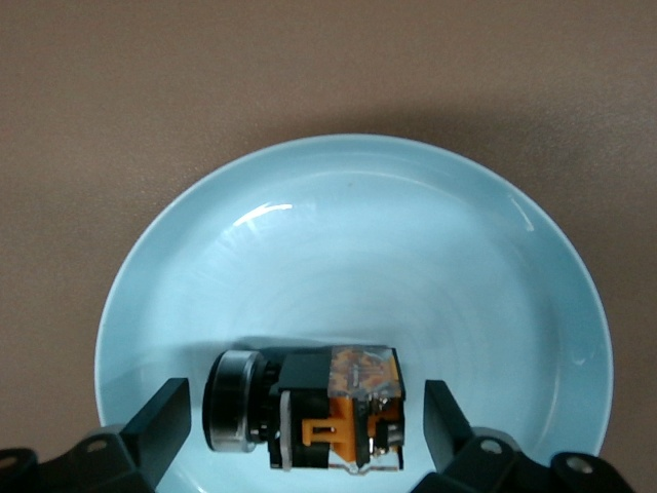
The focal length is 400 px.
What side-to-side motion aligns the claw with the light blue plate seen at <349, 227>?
1.7 cm right
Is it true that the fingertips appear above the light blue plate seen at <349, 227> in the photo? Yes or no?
no
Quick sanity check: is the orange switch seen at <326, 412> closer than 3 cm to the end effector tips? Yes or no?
no
